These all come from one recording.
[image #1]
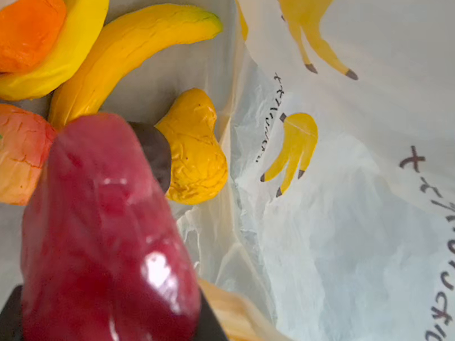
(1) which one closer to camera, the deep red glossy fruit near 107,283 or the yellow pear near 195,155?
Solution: The deep red glossy fruit
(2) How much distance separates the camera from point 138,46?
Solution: About 8.9 inches
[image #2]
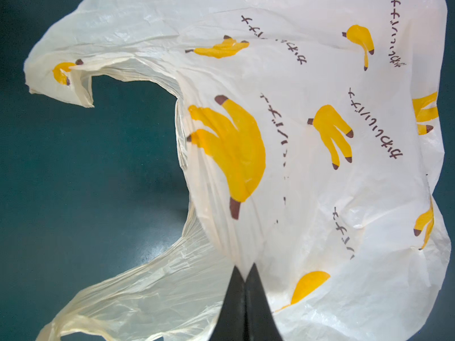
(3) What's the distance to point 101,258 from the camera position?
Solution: About 11.8 inches
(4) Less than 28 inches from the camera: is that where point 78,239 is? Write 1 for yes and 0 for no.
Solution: 1
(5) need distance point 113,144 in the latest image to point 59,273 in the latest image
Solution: About 7.7 inches
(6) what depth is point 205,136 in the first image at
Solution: About 11.2 inches
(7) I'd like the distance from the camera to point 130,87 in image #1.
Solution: About 10.1 inches
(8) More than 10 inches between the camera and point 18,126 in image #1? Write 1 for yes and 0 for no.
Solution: 0
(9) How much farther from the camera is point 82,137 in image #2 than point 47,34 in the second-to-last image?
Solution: 5.3 inches
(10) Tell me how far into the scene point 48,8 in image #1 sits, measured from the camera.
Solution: About 6.1 inches
